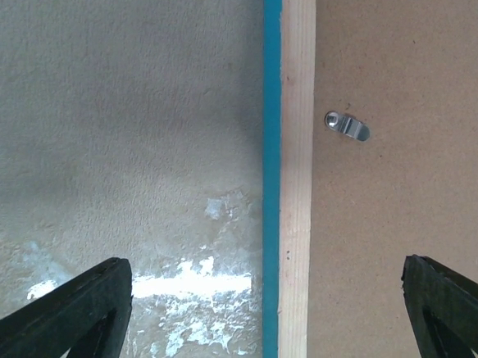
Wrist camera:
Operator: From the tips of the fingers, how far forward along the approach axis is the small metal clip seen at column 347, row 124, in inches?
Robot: About 3.0 inches
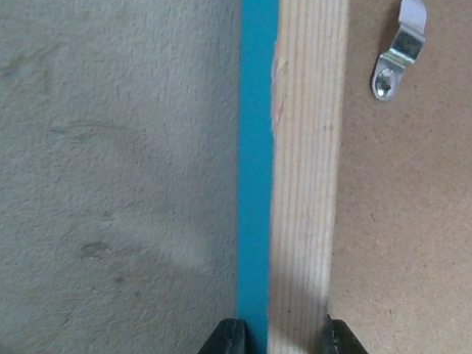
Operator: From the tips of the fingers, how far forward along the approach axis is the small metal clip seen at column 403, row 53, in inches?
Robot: About 1.2 inches
